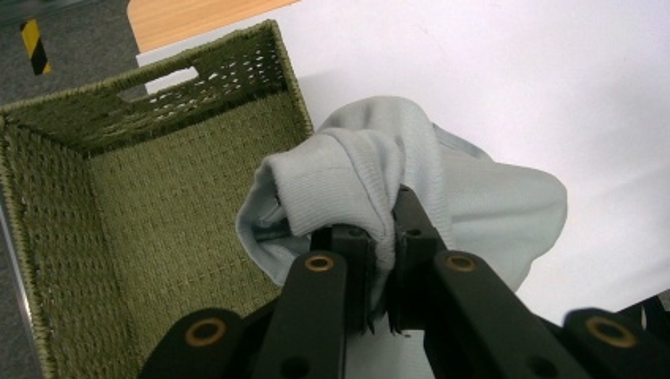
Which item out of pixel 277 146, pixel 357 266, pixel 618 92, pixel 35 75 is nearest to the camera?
pixel 357 266

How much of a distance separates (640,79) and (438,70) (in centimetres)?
26.4

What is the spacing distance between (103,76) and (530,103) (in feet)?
3.933

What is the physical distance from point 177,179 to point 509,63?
433 mm

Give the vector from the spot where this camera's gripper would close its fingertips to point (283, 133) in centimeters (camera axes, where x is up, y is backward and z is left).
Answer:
(6.9, -29.6, 7.1)

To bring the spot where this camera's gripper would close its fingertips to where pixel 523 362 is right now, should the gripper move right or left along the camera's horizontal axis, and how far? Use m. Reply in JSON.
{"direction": "right", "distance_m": 0.017}

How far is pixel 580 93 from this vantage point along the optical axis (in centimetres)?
43.3

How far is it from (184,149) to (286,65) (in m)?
0.181

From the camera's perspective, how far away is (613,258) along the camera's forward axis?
40.5cm

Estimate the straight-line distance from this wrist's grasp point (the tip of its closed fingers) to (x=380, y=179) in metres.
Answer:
0.015

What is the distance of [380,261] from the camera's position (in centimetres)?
9.0

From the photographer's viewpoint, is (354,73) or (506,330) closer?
(506,330)

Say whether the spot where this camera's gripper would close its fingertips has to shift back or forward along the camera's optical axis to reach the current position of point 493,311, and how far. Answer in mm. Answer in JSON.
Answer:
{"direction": "back", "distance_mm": 54}

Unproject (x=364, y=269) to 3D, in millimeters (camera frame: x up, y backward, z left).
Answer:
(-20, -85, -7)

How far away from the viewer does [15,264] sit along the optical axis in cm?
104.6

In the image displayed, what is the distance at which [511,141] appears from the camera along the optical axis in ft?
1.383

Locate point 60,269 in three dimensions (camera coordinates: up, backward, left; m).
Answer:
(-0.071, -0.304, 0.245)

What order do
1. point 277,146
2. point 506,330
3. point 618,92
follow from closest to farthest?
point 506,330 → point 277,146 → point 618,92

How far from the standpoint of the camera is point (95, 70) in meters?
1.080

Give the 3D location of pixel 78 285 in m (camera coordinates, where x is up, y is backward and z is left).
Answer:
(-0.089, -0.318, 0.240)

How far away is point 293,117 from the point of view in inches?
16.15

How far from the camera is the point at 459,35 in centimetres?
43.8

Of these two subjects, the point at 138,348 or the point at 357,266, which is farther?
the point at 138,348

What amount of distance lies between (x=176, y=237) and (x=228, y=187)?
0.081 metres

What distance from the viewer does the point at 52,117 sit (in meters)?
0.323

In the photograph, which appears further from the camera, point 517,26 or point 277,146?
point 517,26

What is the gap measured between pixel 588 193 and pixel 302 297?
18.64 inches
